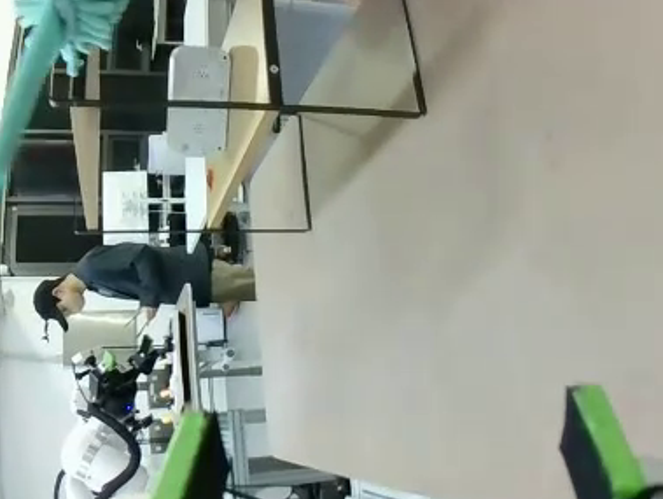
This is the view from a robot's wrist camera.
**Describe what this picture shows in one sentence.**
A sideways view from a gripper with green-tipped fingers shows a pale tabletop, a wooden shelf with a thin black frame, a fluffy teal duster, and a person in a black cap standing near a robot in the background.

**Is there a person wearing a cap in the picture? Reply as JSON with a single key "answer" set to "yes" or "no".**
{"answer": "yes"}

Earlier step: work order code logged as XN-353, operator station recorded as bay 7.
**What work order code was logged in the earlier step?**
XN-353

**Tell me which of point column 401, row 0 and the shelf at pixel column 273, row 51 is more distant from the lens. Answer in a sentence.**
Point column 401, row 0 is more distant.

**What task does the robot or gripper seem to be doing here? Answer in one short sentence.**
It seems to be dusting a small shelf.

